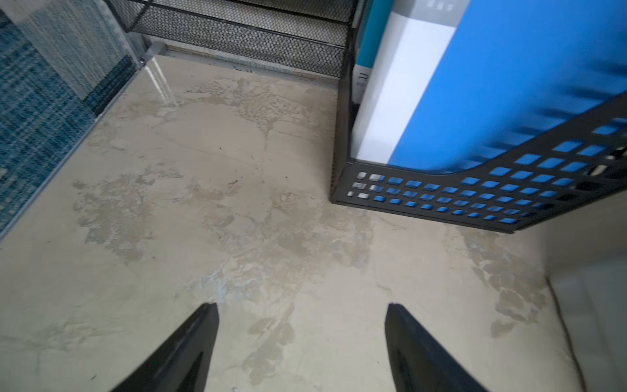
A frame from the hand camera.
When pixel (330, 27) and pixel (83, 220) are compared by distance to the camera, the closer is pixel (83, 220).
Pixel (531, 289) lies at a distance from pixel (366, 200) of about 9 in.
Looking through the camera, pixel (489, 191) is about 9 in away.
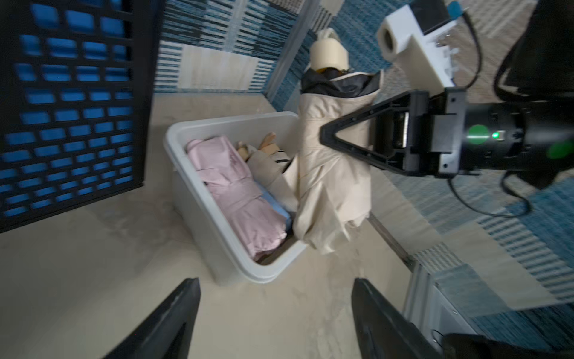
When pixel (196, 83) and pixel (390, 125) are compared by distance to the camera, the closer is pixel (390, 125).
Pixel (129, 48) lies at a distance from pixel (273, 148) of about 12 in.
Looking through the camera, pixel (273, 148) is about 17 in away.
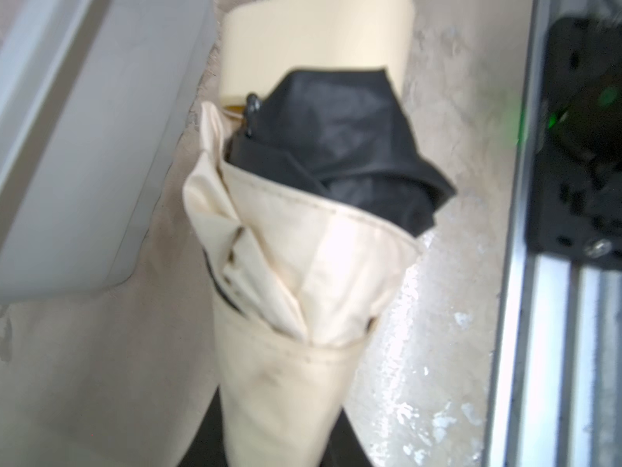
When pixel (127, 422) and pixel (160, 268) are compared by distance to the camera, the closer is pixel (127, 422).
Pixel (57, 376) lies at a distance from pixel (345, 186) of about 11 in.
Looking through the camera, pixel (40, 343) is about 7 in away.
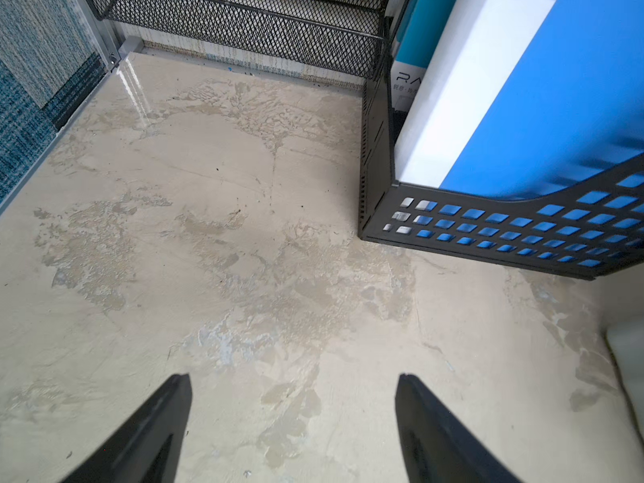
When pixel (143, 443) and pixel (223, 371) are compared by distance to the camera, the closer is pixel (143, 443).
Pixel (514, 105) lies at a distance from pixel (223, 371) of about 11 in.
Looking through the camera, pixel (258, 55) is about 15 in away.
